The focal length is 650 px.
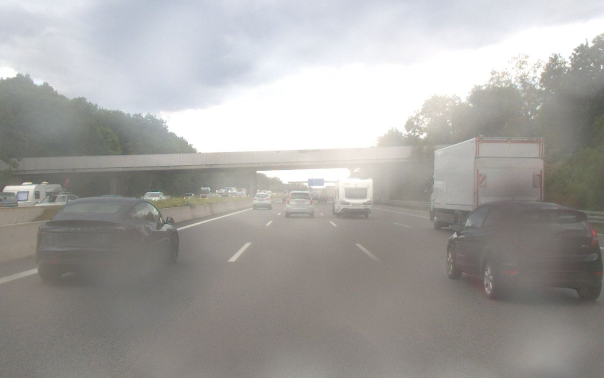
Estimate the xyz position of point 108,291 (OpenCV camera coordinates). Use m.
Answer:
(-2.76, 1.40, 9.41)

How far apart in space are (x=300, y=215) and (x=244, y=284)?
3177 centimetres

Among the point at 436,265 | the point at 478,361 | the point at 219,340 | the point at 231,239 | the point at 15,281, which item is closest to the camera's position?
the point at 478,361

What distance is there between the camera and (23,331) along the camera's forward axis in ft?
24.2

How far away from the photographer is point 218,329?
24.1ft

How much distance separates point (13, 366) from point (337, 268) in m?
8.47

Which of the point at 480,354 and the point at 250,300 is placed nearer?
the point at 480,354

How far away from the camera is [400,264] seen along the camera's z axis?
14.1m

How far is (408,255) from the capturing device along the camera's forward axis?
1658 cm

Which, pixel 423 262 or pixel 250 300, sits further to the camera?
pixel 423 262

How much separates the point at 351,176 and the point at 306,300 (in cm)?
3563

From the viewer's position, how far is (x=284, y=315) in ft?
27.1

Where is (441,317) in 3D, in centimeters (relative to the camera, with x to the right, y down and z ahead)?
(175, 153, 813)

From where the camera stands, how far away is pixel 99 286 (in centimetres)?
953

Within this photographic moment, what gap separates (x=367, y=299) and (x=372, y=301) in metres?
0.22

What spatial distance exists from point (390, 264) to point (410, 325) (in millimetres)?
6661

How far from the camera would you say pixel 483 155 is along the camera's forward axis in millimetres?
22593

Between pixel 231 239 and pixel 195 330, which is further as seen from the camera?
pixel 231 239

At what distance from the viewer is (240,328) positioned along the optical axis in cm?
738

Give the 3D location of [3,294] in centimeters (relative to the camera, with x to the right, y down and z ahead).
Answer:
(-409, 137, 903)

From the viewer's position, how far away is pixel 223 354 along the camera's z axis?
6297 mm

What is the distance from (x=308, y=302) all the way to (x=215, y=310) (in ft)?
4.41

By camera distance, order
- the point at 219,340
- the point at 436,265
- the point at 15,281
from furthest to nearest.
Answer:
the point at 436,265 → the point at 15,281 → the point at 219,340
